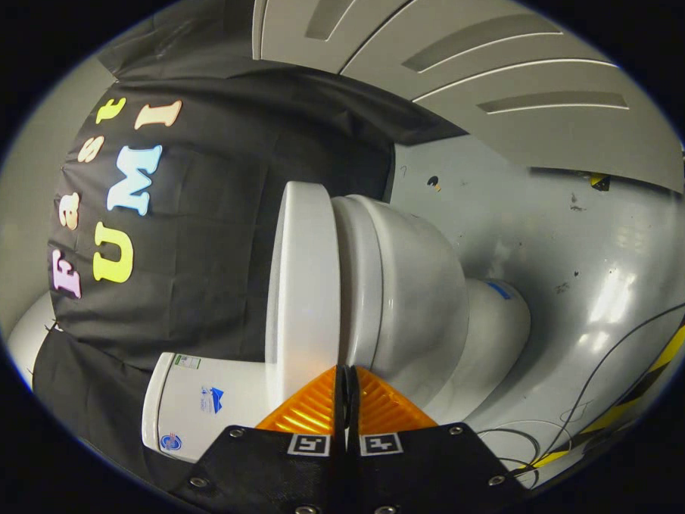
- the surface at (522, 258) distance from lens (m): 0.440
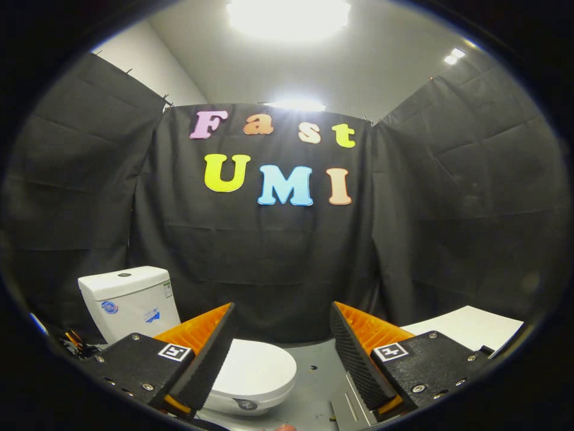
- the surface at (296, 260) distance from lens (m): 1.215
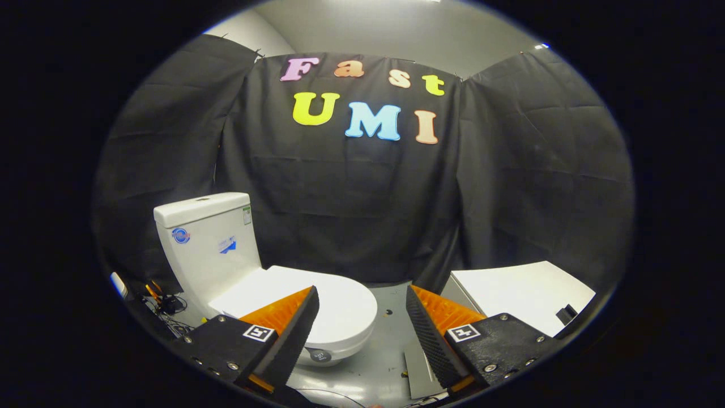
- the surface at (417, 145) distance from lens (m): 1.156
